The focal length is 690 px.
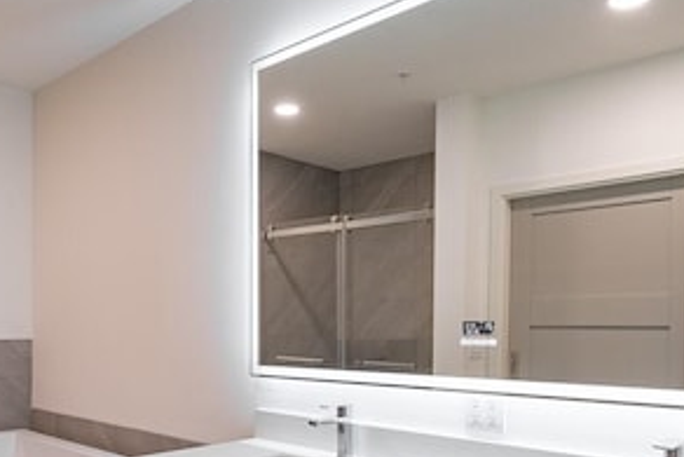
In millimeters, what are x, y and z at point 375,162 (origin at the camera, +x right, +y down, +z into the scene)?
(94, -192, 2190)

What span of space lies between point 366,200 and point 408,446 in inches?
30.4

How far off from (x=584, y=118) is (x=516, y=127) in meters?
0.17

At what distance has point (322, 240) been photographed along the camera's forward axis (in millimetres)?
2326

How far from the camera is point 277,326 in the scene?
2357 millimetres

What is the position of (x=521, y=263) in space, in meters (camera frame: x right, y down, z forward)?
(0.45, 0.10, 1.83)

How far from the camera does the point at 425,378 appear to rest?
196cm

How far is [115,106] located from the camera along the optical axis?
309cm

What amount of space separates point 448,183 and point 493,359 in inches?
20.0

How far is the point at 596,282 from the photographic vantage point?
1704 millimetres

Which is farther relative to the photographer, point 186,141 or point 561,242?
point 186,141

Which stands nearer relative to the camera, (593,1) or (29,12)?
(593,1)

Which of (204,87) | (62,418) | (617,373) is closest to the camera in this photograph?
(617,373)

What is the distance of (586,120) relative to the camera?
176 cm

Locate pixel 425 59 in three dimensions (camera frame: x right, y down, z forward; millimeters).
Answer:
(224, -467, 2066)

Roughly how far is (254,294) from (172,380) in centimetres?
58

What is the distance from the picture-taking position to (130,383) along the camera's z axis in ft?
9.32

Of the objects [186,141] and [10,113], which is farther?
[10,113]

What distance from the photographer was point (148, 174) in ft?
9.43

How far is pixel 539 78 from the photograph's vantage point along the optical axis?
1841 millimetres

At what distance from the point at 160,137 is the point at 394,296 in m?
1.30

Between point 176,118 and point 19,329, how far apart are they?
63.3 inches

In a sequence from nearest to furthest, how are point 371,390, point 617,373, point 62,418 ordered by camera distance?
point 617,373
point 371,390
point 62,418
